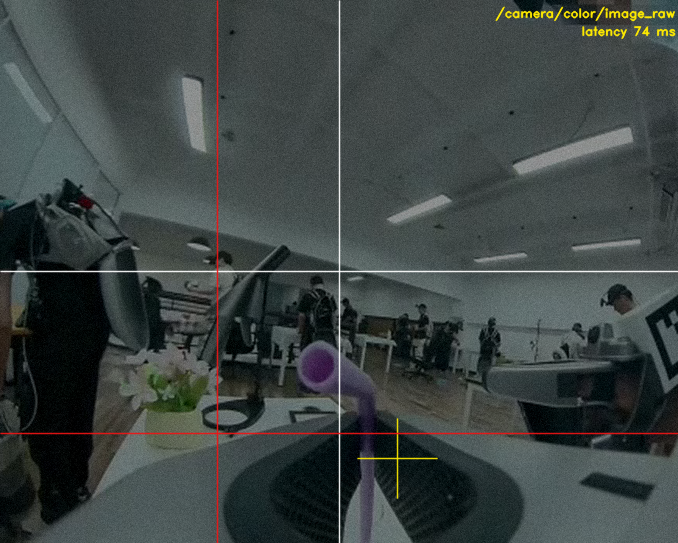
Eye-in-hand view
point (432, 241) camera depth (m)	5.8
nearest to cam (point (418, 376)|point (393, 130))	point (393, 130)
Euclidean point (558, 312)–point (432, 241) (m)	3.5
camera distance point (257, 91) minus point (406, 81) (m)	0.4
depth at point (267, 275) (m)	0.7
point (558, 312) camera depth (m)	3.9
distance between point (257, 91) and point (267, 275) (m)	3.3
